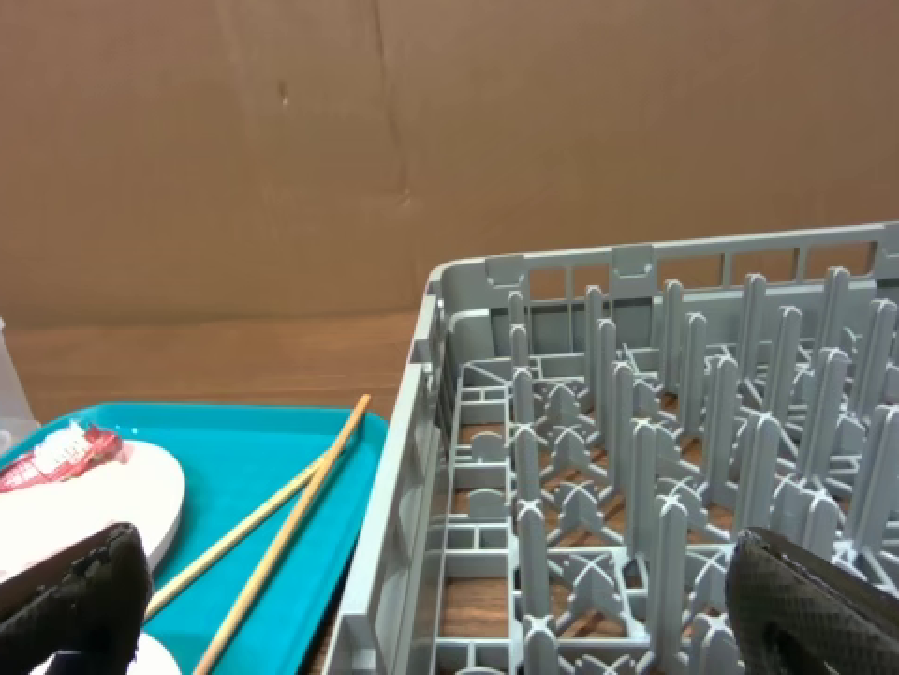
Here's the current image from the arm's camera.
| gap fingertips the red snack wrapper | 41.7 centimeters |
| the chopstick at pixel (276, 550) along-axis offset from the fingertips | 18.6 centimeters |
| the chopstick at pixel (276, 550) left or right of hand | left |
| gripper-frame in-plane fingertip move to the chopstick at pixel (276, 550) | left by 9.0 centimeters, down by 17.9 centimeters |
